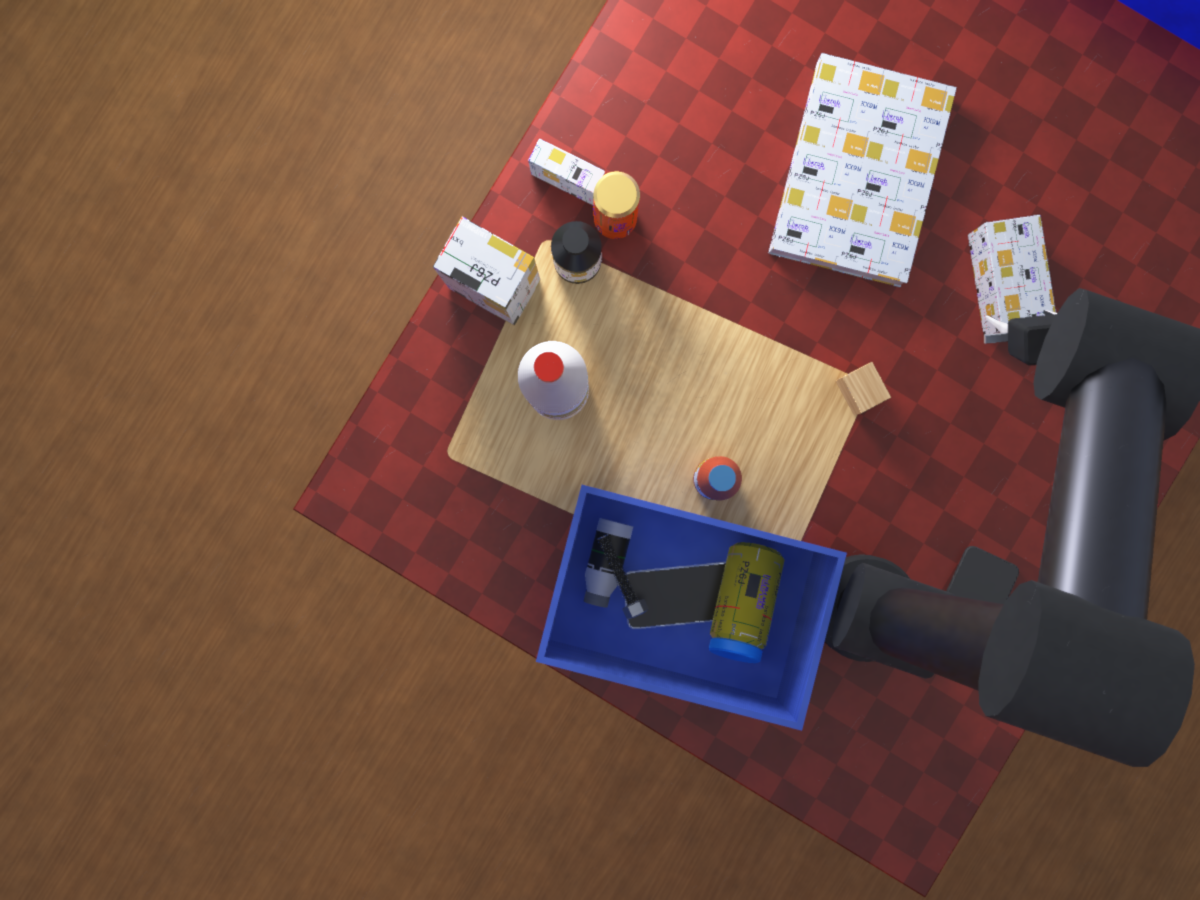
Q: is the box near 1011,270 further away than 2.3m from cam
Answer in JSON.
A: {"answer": false}
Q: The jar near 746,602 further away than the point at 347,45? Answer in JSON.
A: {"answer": false}
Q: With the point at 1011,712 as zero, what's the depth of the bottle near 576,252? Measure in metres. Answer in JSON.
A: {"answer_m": 0.63}
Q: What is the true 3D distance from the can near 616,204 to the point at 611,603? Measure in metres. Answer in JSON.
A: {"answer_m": 0.48}
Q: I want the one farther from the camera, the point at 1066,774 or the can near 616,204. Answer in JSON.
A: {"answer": "point at 1066,774"}
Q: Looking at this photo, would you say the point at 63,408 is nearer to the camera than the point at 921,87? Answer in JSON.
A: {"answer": false}
